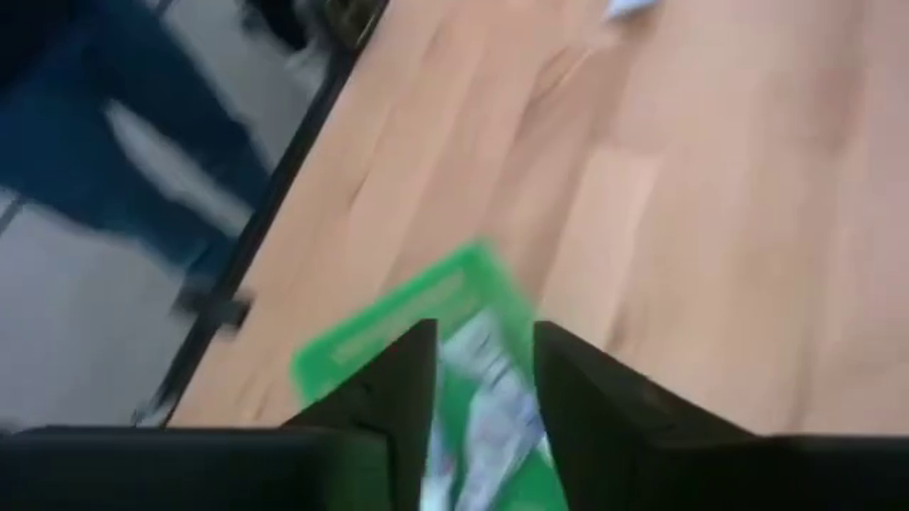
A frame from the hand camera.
The green basket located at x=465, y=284 lies ahead of the gripper tips, along the gripper axis, by 5.0 inches.
